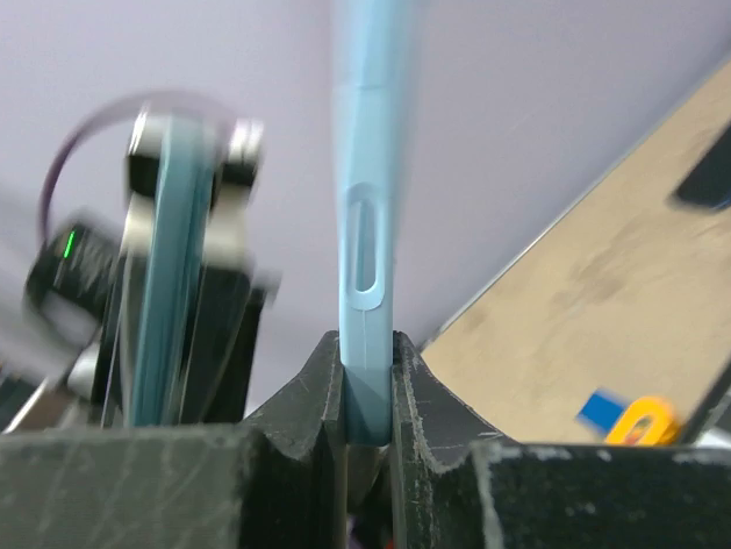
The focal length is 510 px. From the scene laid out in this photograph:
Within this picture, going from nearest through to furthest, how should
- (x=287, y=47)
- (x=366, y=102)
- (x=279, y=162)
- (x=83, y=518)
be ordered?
(x=83, y=518) < (x=366, y=102) < (x=287, y=47) < (x=279, y=162)

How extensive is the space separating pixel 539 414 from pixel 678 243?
0.235 meters

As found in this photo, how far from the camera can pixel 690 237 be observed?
52.4 centimetres

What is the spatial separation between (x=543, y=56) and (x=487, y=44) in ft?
0.262

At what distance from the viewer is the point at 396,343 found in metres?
0.129

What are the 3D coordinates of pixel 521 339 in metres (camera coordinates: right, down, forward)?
(0.196, 0.081, 0.629)

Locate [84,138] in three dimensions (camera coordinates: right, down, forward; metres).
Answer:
(-0.392, -0.189, 0.707)

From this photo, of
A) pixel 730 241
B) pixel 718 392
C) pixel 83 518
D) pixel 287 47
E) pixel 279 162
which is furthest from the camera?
pixel 279 162

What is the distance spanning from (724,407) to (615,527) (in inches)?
17.53

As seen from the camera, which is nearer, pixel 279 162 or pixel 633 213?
pixel 633 213

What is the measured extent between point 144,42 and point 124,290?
0.546 metres

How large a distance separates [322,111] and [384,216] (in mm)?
622

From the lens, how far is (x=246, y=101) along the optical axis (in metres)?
0.682

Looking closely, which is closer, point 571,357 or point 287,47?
point 571,357

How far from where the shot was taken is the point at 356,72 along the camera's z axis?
3.95 inches

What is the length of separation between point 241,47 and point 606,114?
51.1 cm

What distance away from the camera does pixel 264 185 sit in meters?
0.738

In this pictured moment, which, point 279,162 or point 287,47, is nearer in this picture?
point 287,47

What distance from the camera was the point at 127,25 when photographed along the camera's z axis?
640 millimetres

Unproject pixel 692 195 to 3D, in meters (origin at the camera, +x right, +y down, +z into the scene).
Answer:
(0.361, -0.087, 0.548)

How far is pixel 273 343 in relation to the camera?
33.64 inches

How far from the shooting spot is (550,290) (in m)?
0.643

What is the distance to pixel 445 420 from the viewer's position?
0.273ft
